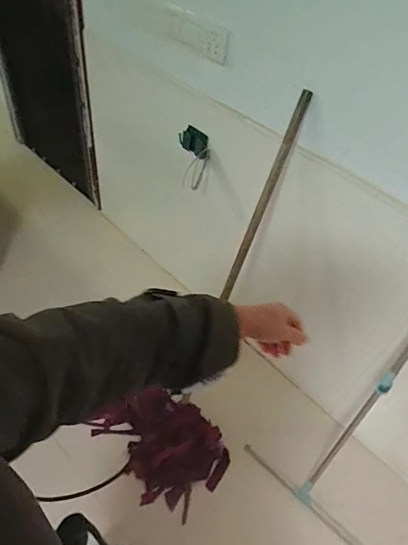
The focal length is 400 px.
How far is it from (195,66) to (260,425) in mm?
1172

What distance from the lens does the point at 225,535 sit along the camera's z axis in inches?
47.90

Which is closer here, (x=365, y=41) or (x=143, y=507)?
(x=143, y=507)

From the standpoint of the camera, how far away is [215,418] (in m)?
1.384

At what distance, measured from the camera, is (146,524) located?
3.973 feet

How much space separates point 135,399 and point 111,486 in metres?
0.270

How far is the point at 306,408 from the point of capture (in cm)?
139.6

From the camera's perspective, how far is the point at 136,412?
4.543 ft

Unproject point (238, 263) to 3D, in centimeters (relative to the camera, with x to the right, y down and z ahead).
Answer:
(9.8, -2.6, 113.2)

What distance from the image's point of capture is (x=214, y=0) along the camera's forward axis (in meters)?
1.155

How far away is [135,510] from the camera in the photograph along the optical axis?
1231mm

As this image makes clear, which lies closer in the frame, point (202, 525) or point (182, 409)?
point (202, 525)

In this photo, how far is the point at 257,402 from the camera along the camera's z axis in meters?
1.408

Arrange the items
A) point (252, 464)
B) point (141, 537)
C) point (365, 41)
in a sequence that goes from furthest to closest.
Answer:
point (365, 41), point (252, 464), point (141, 537)

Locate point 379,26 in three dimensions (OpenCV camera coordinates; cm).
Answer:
(65.1, -91.0, 148.4)

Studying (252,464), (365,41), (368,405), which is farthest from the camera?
(365,41)

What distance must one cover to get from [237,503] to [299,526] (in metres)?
0.197

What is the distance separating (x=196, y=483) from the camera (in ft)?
4.221

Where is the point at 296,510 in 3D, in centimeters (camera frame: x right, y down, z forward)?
(29.0, 74.2, 125.2)

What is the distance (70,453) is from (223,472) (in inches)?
20.10

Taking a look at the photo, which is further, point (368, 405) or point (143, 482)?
point (143, 482)

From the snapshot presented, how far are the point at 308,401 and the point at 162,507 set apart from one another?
59.1 centimetres

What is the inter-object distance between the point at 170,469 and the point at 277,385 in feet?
1.504
